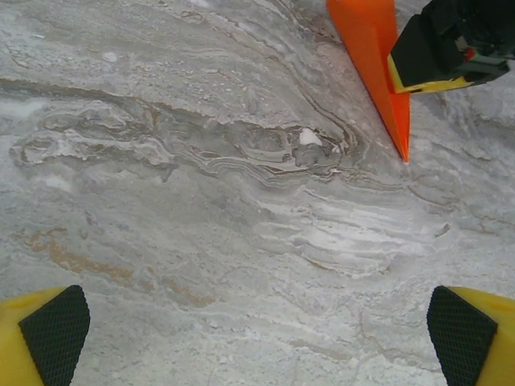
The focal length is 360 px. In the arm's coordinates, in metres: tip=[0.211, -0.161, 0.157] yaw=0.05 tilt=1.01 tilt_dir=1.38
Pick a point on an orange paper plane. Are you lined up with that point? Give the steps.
Orange paper plane: pixel (364, 15)
Spot straight below the gripper: (174, 344)
Error right in the image ~ 0.157 m
Error up in the image ~ 0.315 m
Image right, in the arm's axes = (cos(yaw), sin(yaw)) = (cos(0.05), sin(0.05)) = (0.999, 0.050)
Image up, in the arm's axes = (-sin(yaw), cos(yaw)) = (-0.050, 0.999)
Move = error right * image right + error up * image up = 0.157 * (0.999, 0.050) + 0.315 * (-0.050, 0.999) = (0.141, 0.323) m
Target = tip + move = (0.211, -0.161) + (0.141, 0.323) = (0.352, 0.162) m
Distance to move = sqrt(0.141**2 + 0.323**2) = 0.352 m
Lined up (within 0.02 m)? 0.352 >= 0.02, so no
